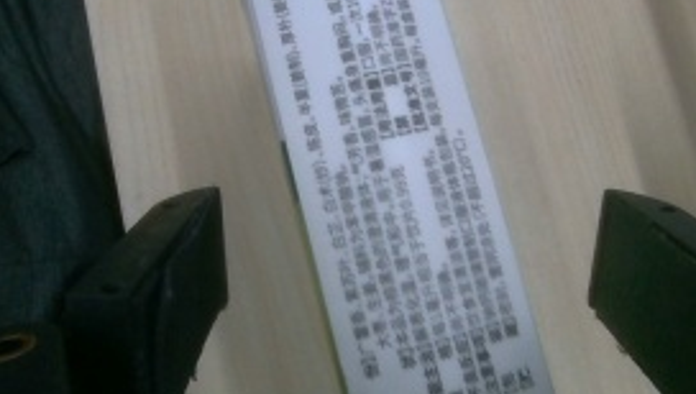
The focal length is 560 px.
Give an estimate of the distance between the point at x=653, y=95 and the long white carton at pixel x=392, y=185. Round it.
~6 inches.

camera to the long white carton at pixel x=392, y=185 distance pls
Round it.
~3 inches.

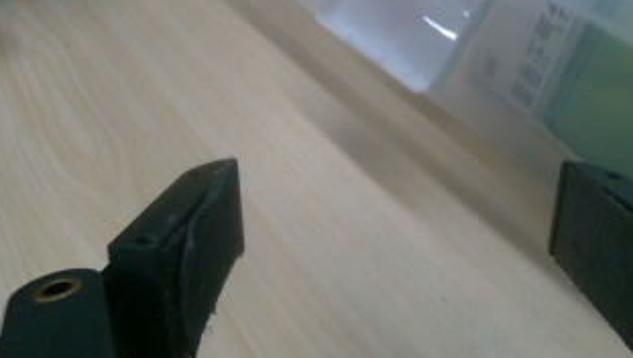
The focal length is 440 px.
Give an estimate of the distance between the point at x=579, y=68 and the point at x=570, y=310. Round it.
~4 inches.

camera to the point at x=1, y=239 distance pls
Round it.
~8 inches.

